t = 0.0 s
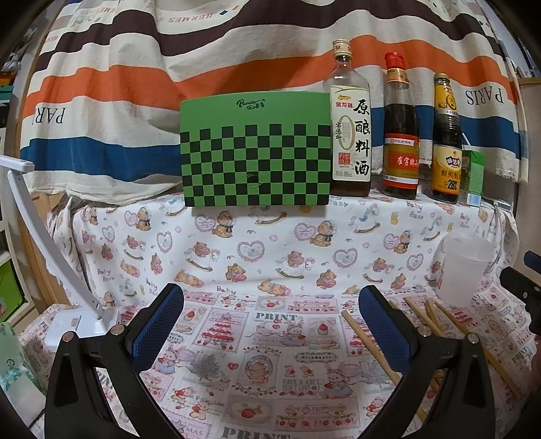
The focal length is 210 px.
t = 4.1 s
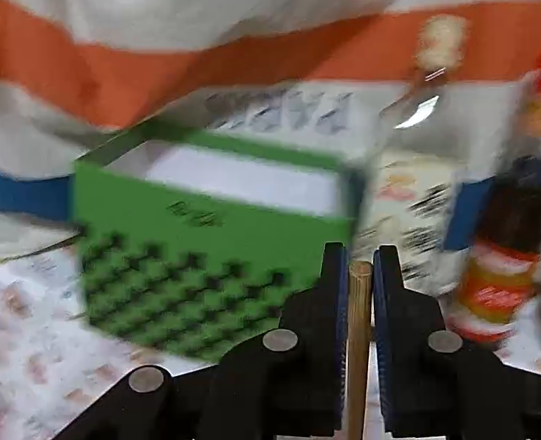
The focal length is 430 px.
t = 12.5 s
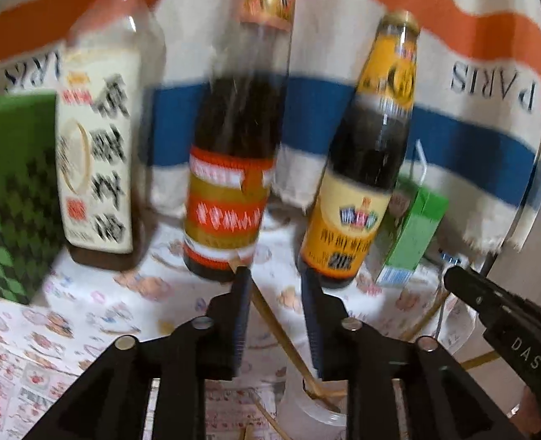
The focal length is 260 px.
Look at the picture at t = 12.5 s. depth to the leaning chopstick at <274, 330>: 17.2 cm
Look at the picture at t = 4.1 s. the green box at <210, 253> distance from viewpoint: 25.9 cm
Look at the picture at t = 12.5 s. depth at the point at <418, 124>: 22.2 cm
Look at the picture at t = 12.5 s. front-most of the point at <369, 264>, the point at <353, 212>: the point at <353, 212>
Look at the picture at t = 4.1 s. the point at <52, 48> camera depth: 28.0 cm
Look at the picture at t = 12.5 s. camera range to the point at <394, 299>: 23.7 cm
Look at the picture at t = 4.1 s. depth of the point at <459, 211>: 32.1 cm
